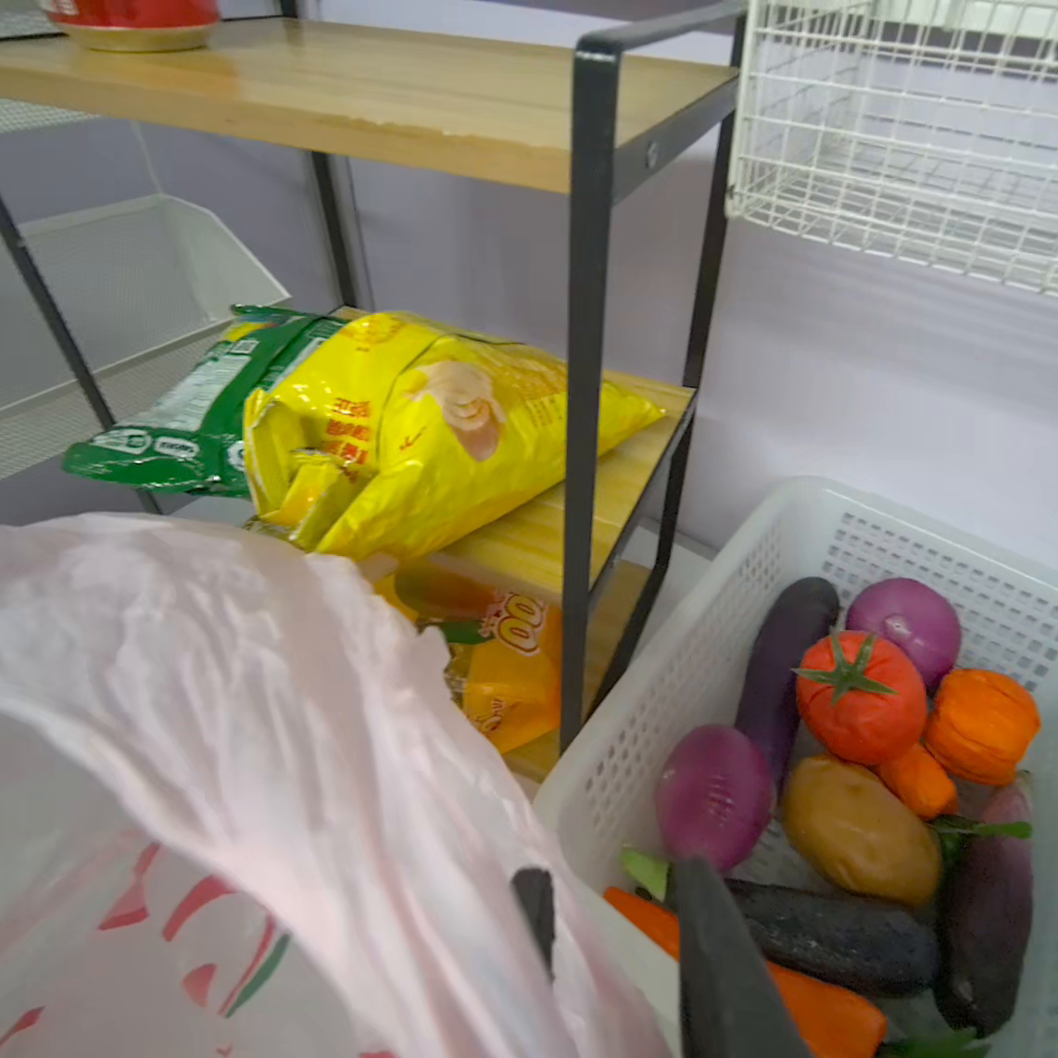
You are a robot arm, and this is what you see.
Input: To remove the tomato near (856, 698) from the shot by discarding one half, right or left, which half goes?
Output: right
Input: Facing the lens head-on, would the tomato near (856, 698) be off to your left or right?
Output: left
